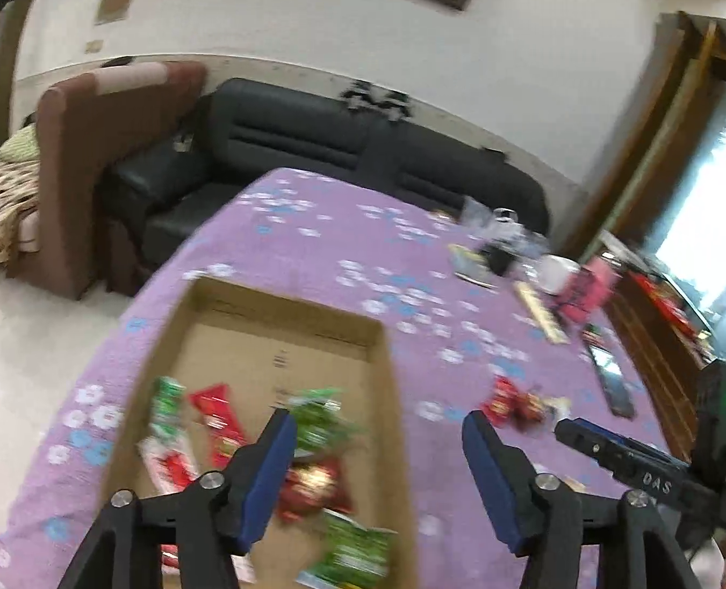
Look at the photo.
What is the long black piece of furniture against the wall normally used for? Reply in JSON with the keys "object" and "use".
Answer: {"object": "black sofa", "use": "sitting on"}
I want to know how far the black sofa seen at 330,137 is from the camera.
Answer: Around 53.3 inches.
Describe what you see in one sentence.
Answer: A table with a purple flowered cloth holds an open cardboard box of colourful packets and other small items, with black gripper fingers in the foreground and a black sofa against the wall behind.
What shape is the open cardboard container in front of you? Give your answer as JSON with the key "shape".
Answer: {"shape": "rectangular"}
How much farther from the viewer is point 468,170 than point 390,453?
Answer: Around 47.8 inches.
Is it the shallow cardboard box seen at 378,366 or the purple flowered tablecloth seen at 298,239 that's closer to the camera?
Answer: The shallow cardboard box.
